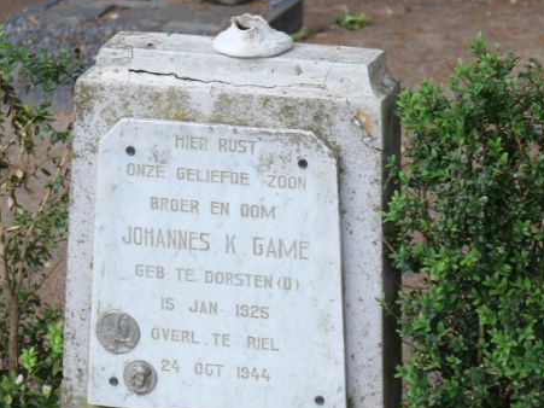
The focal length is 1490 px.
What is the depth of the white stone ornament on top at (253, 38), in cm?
352.3
